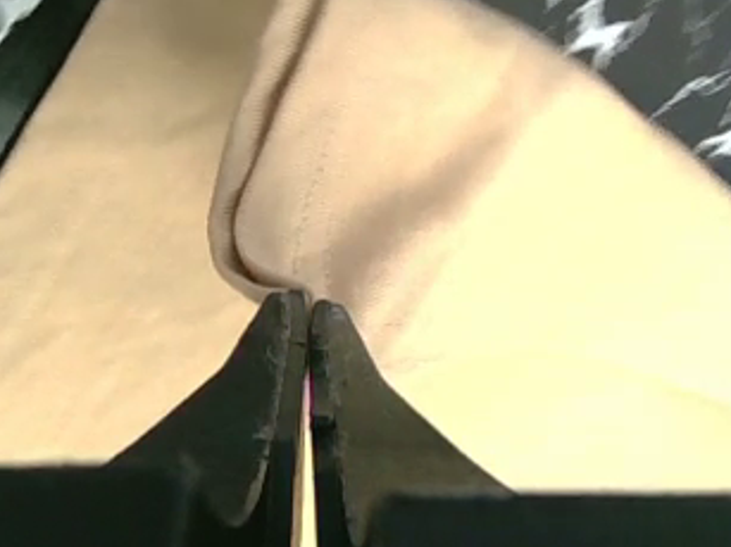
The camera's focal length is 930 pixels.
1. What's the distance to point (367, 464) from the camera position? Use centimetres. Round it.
About 8 cm.
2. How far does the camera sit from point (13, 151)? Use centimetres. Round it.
About 18 cm.
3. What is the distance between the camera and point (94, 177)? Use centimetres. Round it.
About 19 cm.
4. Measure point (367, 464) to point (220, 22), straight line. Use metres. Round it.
About 0.13 m.
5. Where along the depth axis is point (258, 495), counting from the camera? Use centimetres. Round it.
About 7 cm.
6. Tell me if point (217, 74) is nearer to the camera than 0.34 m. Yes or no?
Yes.
